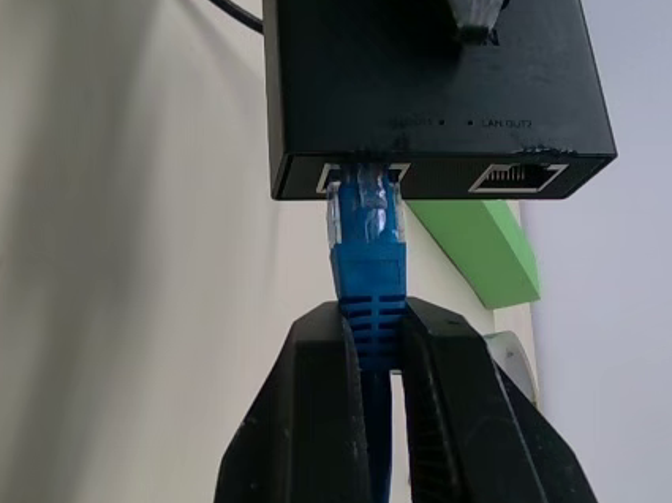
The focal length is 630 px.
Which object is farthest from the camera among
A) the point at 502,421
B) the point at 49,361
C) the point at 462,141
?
the point at 49,361

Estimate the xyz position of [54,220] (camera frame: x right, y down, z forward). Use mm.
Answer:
(-79, -9, 171)

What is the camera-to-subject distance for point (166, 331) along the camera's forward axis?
20.1 centimetres

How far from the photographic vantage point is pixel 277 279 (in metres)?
0.266

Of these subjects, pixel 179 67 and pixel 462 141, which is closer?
pixel 462 141

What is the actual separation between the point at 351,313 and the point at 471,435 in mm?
33

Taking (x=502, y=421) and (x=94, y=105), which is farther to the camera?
(x=94, y=105)

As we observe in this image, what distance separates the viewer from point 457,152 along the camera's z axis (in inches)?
3.90

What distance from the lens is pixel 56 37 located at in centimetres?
18.8

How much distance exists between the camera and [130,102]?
21.2 cm

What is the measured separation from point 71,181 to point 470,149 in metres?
0.128

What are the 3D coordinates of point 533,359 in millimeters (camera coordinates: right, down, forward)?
(206, 113, 657)

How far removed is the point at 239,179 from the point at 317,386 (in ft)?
0.646

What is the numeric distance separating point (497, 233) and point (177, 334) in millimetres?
292

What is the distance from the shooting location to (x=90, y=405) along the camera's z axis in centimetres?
16.7

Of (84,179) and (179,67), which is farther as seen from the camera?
(179,67)

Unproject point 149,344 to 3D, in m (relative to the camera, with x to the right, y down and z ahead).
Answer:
(-0.058, 0.029, 0.192)

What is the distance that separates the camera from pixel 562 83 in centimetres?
10.6

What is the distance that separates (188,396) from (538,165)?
0.460ft

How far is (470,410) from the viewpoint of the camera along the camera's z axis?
0.068 meters

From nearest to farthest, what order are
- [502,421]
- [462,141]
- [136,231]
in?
[502,421]
[462,141]
[136,231]

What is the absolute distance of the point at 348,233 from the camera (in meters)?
0.096
